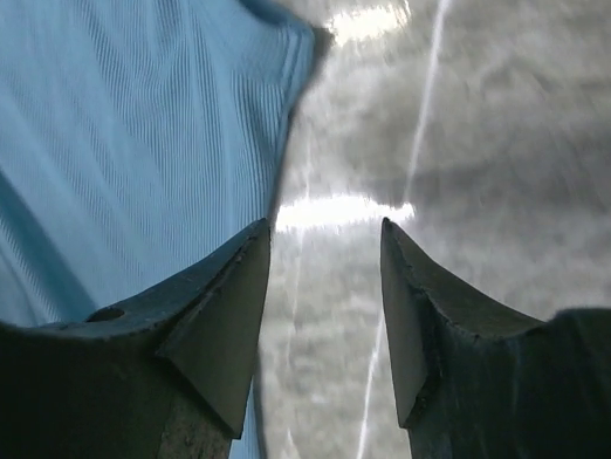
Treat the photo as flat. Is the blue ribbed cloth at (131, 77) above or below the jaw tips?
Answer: above
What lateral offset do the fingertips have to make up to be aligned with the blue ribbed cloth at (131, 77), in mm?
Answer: left 87
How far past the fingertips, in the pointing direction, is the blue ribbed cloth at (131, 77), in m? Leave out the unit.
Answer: 0.081
